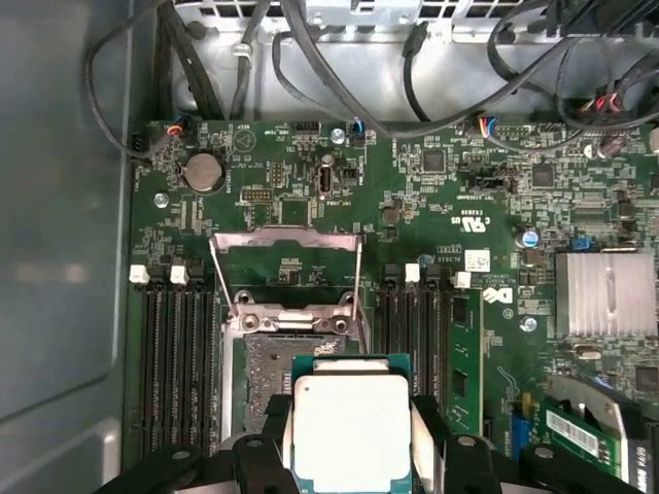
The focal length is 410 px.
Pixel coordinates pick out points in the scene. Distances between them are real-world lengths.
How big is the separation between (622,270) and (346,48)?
190 millimetres

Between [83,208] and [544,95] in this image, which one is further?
[544,95]

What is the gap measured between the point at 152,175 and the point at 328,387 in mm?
149

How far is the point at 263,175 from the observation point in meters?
0.220

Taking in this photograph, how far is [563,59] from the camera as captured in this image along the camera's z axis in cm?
21.0

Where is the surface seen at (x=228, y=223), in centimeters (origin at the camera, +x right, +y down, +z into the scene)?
(-5.3, -1.5, 21.9)

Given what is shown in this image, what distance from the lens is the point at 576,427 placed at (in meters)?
0.160

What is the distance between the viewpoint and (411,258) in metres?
0.215

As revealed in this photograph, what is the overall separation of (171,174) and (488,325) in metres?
0.187

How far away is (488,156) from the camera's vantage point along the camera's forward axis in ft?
0.715

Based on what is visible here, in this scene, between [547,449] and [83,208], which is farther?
[83,208]

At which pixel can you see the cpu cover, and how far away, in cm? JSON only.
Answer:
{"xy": [285, 240], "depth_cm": 21.7}

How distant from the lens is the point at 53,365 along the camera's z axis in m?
0.163

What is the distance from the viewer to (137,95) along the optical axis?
224 millimetres

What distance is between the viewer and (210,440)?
21.1cm

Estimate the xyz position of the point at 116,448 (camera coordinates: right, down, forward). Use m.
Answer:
(-0.110, 0.103, 0.211)

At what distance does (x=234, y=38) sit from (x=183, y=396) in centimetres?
20.5
